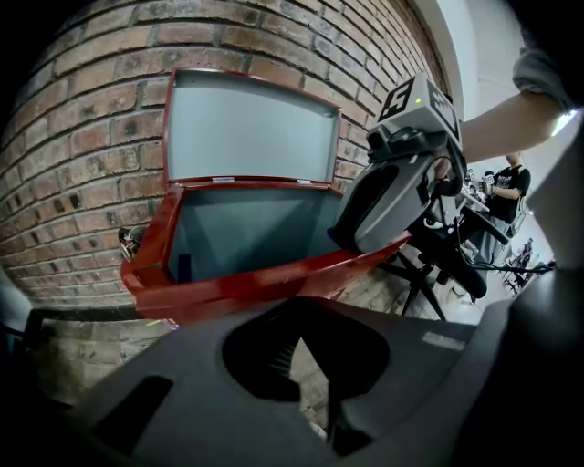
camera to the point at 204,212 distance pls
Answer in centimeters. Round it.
23 cm.
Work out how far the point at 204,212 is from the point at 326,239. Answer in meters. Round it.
0.30 m.
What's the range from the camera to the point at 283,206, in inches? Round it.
12 in.
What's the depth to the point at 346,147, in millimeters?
369 mm.
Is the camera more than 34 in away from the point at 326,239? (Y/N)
N.
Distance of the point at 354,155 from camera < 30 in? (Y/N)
Y.
